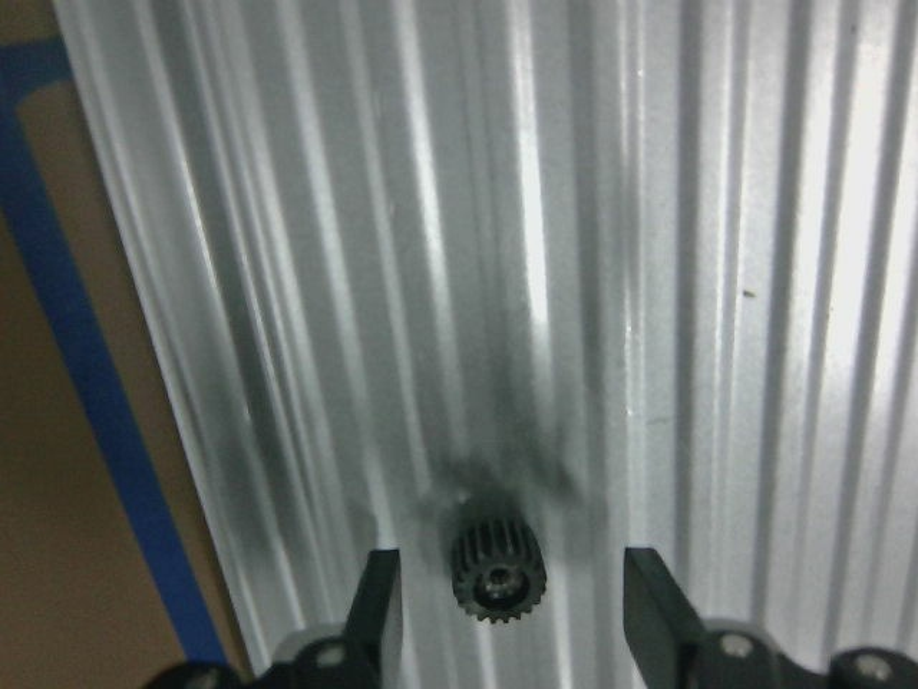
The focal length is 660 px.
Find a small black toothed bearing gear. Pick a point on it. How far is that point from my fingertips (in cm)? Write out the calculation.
Where the fingertips would meet: at (512, 589), depth ≈ 16.0 cm
Small black toothed bearing gear: at (498, 567), depth ≈ 15.1 cm
Ahead = object depth - fingertip depth = 15.1 - 16.0 = -0.9 cm
Right of the fingertips ≈ -0.4 cm
Down from the fingertips ≈ -0.8 cm
Distance = sqrt(ahead^2 + right^2 + down^2) = sqrt((-0.9)^2 + (-0.4)^2 + (-0.8)^2) = 1.3 cm
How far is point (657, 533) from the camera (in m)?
0.159
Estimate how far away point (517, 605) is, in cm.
15.0
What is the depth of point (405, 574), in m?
0.160
